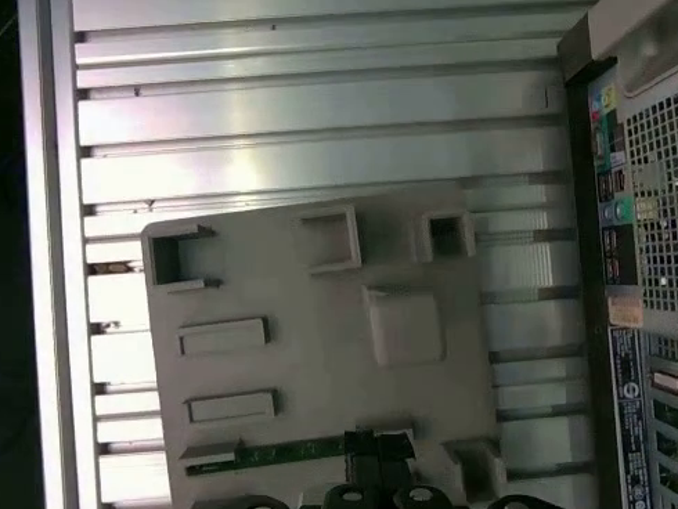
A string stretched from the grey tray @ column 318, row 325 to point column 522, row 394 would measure 0.145m.
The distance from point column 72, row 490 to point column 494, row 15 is 0.430m.
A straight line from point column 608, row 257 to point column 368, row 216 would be 0.156m long.
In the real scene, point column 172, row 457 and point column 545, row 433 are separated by 0.249m, point to point.
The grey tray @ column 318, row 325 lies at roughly 0.360m from the camera.
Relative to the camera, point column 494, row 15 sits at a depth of 0.373m.
